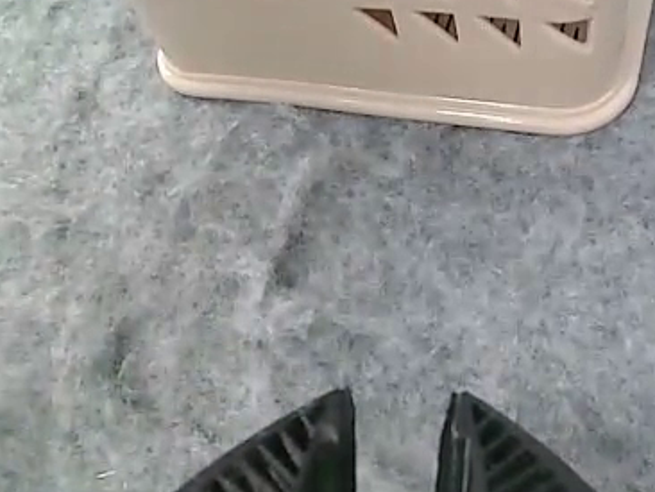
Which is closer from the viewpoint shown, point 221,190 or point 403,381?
point 403,381

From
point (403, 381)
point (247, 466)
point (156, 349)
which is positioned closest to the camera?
point (247, 466)

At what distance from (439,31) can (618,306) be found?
0.259 feet

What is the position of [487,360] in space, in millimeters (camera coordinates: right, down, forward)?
(37, 26, 182)

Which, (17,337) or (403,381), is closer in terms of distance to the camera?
(403,381)

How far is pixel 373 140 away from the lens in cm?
22.3

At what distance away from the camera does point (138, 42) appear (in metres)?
0.267

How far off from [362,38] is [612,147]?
70 millimetres

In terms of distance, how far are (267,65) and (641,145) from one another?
10.5cm

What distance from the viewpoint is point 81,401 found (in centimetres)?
20.5

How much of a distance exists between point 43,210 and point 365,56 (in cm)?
10.1

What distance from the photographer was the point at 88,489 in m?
0.193

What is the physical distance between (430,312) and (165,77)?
11.6 cm

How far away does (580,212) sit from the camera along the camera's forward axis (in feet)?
0.642

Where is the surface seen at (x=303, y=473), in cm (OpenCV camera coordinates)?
(-0.3, 3.1, 11.1)

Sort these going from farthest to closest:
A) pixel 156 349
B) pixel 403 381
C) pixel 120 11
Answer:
pixel 120 11 → pixel 156 349 → pixel 403 381

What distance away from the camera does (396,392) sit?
184 millimetres

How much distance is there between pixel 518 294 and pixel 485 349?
0.016 m

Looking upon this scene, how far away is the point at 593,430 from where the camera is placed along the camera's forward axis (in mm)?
168

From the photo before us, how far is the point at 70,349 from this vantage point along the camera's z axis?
21.4 cm

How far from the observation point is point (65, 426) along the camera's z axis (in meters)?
0.203

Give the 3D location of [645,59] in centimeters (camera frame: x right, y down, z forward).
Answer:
(8.6, -5.1, 21.5)
